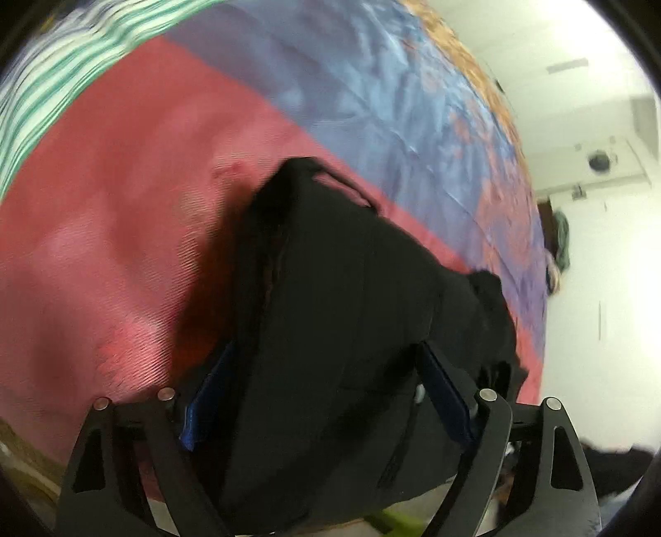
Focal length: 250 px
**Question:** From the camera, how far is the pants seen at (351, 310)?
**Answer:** approximately 0.087 meters

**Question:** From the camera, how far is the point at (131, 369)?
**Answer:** approximately 0.061 meters

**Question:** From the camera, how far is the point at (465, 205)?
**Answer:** approximately 0.277 meters

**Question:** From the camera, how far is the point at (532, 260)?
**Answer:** approximately 0.545 meters

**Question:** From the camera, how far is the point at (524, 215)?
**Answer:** approximately 0.539 meters

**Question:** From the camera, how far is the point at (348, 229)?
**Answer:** approximately 0.087 meters

